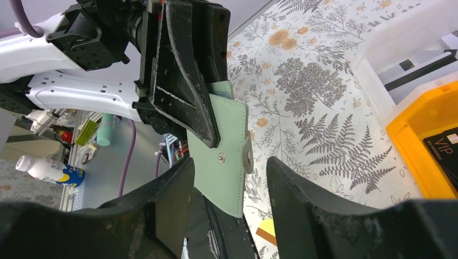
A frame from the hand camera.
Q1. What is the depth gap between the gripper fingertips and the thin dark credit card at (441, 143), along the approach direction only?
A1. I'd say 8.2 cm.

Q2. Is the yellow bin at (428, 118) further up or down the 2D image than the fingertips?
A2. In the 2D image, the yellow bin at (428, 118) appears further up.

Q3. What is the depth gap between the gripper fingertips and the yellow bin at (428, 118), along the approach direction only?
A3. I'd say 9.9 cm.

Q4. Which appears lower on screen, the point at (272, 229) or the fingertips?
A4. In the picture, the point at (272, 229) appears lower than the fingertips.

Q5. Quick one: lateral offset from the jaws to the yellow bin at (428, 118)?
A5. Maybe 22.5 cm to the right.

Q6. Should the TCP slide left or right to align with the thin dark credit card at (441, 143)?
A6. Right, that's it.

